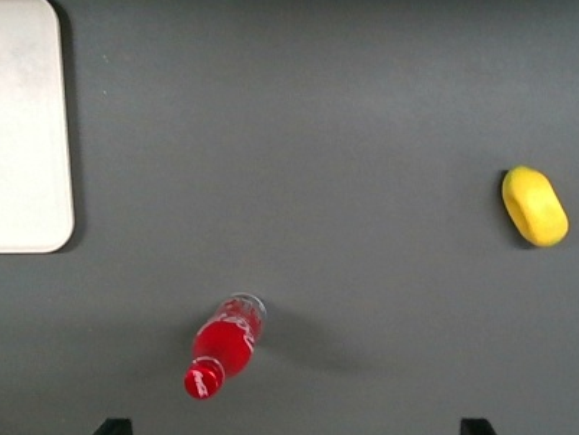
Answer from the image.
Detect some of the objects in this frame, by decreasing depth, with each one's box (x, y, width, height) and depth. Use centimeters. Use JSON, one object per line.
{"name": "yellow toy lemon", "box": [501, 166, 68, 82], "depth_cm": 53.7}
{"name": "red soda bottle", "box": [184, 292, 82, 107], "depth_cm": 46.9}

